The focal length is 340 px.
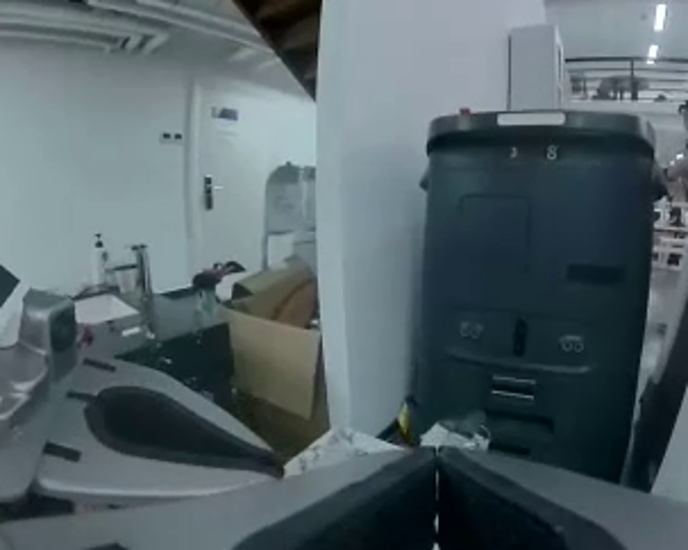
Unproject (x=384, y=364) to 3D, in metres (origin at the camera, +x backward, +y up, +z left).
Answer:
(-1.001, -0.268, -0.115)

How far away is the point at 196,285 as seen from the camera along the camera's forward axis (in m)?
2.163

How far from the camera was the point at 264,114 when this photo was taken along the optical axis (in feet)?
11.985

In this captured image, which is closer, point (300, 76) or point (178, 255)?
point (300, 76)

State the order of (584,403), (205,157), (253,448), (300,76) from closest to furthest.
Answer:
(253,448) → (584,403) → (300,76) → (205,157)

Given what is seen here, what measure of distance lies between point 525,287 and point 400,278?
1.388 feet

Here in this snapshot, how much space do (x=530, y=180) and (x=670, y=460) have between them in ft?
1.943

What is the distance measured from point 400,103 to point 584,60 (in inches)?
194.08

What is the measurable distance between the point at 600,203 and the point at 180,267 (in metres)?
3.368

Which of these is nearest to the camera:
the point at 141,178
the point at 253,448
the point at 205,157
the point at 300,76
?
the point at 253,448

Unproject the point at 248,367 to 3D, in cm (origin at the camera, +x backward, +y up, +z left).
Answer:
(-112.1, -29.3, 31.5)

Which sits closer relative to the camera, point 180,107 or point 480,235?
point 480,235

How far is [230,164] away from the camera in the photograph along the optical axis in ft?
11.414

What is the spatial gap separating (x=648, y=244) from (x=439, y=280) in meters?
0.464

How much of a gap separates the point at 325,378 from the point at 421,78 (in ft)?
3.050

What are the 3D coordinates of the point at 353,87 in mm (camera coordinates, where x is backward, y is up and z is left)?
(-763, 440, -5)

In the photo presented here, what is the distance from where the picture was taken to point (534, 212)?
0.599 meters

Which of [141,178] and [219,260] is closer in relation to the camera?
[141,178]

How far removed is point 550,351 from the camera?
619 mm

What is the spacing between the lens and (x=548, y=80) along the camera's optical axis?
139.2 centimetres

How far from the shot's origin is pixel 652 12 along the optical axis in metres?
2.688

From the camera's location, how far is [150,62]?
2.712 meters

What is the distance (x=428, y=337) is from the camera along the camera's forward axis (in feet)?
2.682
